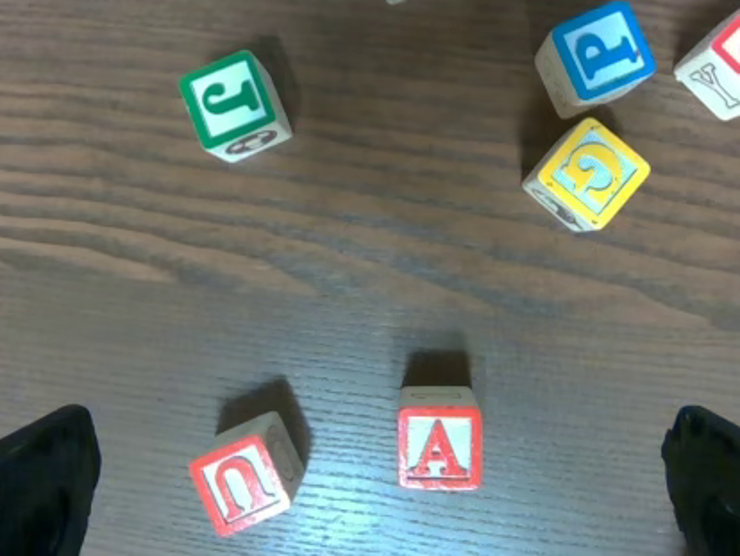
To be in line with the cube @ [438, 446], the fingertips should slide 23 mm to the right.
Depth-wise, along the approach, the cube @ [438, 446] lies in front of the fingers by 82 mm.
